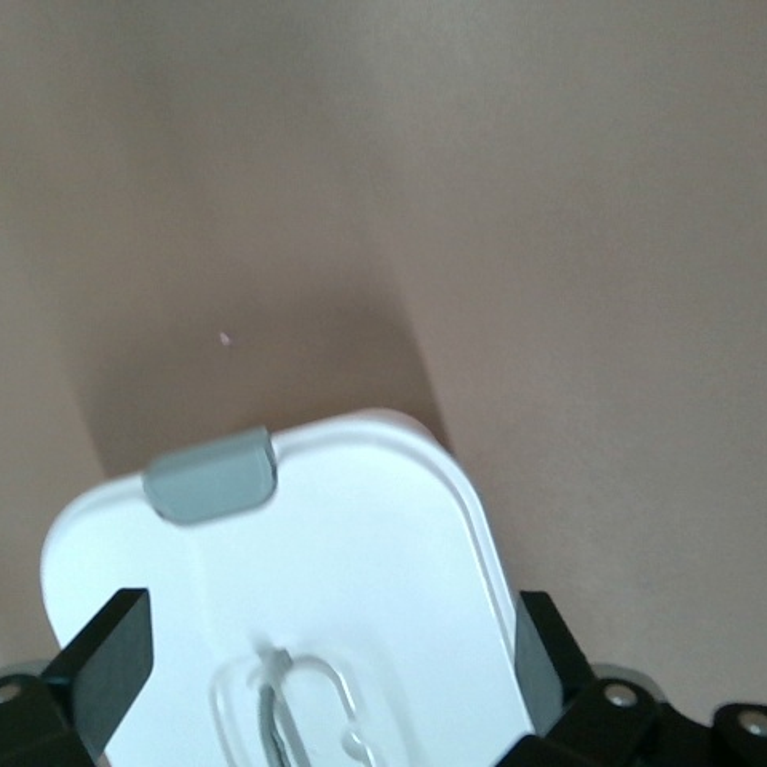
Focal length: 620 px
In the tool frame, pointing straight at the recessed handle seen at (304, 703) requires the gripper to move down.
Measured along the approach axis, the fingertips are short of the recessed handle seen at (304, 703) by 15 centimeters.
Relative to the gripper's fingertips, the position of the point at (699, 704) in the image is lower.
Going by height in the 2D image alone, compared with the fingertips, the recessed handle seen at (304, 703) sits lower.
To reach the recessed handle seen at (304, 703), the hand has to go left.
